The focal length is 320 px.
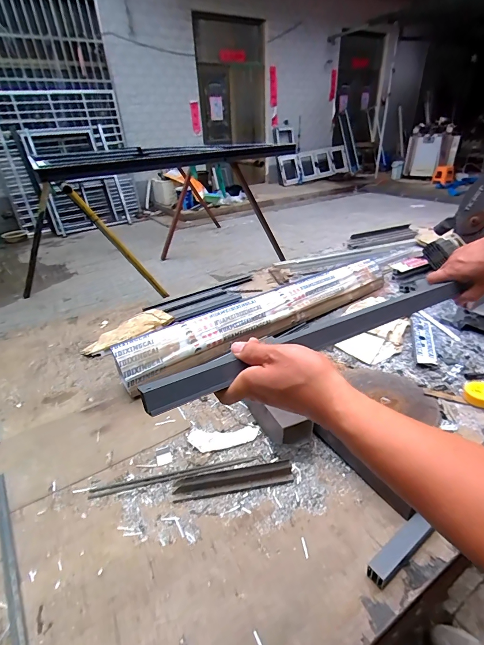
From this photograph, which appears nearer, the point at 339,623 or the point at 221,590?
the point at 339,623

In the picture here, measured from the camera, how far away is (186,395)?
1.133ft

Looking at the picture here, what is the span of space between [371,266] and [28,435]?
1239 millimetres

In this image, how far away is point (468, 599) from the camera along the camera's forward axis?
1000 mm

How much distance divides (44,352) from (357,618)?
3.453ft

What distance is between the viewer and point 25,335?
114.2cm

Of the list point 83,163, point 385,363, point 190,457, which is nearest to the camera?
point 190,457

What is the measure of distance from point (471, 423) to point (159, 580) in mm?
705

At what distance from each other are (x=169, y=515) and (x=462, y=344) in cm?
93.0

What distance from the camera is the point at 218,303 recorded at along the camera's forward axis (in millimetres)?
1225

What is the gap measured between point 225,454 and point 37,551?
0.356m

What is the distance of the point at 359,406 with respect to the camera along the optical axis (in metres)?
0.297

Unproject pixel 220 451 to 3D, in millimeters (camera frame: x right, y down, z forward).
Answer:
(-47, 281, 703)

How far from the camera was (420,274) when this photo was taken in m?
1.338

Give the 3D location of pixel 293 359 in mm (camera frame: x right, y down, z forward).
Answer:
(52, 38, 327)

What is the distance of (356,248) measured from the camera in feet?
5.363

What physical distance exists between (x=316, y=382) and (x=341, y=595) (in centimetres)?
37.4

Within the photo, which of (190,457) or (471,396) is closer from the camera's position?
(190,457)

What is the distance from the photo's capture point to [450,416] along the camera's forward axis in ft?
2.452

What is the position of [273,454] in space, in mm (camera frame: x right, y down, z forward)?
(68, 279, 682)

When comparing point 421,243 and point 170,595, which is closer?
point 170,595

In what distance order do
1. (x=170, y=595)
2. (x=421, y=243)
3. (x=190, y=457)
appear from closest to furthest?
(x=170, y=595)
(x=190, y=457)
(x=421, y=243)

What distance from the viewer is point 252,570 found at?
1.650 feet
